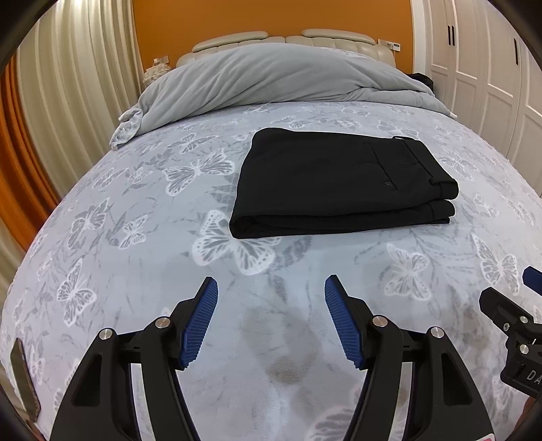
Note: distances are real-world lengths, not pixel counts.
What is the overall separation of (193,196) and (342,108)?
64.4 centimetres

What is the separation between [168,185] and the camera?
36.7cm

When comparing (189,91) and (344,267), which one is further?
(189,91)

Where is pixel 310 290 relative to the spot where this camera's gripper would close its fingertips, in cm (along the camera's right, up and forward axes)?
(3.7, -2.5, 6.4)

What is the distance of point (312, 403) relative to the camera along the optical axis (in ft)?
0.396

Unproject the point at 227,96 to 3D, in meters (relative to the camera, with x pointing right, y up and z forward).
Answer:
(-0.176, 0.519, 0.700)

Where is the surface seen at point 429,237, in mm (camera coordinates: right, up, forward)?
(204, -12, 217)

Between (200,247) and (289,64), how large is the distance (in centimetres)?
76.9

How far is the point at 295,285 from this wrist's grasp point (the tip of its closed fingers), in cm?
7.7

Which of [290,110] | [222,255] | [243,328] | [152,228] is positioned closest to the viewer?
[243,328]

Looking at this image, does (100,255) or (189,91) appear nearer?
(100,255)

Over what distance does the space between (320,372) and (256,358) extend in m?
0.054

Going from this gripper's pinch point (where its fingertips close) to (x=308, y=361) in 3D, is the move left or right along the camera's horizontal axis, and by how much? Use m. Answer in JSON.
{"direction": "right", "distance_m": 0.031}

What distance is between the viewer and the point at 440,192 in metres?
0.215

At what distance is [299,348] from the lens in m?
0.157

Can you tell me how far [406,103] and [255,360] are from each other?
3.852 feet

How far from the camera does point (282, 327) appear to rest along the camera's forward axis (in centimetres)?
17.2

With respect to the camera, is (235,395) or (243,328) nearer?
(235,395)

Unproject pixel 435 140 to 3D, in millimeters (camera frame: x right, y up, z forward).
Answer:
(489, 261, 447)

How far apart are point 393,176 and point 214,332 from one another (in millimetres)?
281

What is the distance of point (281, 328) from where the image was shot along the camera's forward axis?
17.1 centimetres

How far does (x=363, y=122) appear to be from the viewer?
0.531 metres

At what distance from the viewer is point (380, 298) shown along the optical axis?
0.178 meters

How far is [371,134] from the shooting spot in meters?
0.456

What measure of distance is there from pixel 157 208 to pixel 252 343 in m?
0.268

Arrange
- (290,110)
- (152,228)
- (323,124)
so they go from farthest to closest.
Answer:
(290,110)
(323,124)
(152,228)

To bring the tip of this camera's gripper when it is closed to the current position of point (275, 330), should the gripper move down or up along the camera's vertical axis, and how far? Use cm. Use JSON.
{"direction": "down", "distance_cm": 5.5}
